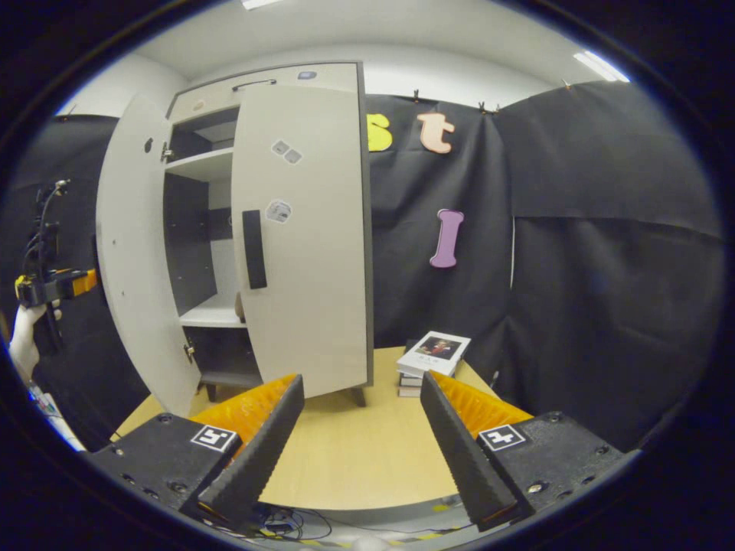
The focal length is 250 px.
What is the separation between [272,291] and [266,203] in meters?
0.188

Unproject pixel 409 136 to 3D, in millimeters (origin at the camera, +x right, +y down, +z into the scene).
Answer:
(205, -729, 952)

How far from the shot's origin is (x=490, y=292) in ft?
3.752

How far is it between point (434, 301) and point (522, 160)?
912mm

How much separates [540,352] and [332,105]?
133.7 cm

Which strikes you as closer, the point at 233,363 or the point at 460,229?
the point at 233,363

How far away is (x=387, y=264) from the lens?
1.076 meters

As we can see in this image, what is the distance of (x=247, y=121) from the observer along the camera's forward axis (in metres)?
0.335

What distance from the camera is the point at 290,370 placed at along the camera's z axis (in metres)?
0.495

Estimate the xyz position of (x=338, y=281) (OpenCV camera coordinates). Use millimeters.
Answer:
(-60, 13, 493)

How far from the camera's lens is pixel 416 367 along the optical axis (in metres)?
0.711

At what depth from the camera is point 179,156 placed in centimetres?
43.2

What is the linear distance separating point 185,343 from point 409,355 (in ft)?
2.284

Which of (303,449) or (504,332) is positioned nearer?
(303,449)

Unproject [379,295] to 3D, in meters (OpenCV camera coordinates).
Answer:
(0.054, 0.104, 1.103)

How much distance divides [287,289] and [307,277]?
47 millimetres

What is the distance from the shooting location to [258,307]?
435mm

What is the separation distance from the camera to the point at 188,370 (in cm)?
47.4

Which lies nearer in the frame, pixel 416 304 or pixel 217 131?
pixel 217 131

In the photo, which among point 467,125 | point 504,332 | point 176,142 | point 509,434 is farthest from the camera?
point 504,332

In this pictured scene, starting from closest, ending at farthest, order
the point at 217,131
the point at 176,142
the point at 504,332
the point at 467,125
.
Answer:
the point at 176,142
the point at 217,131
the point at 467,125
the point at 504,332

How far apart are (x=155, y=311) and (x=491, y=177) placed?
1.410 m

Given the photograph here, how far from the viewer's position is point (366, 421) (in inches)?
21.76
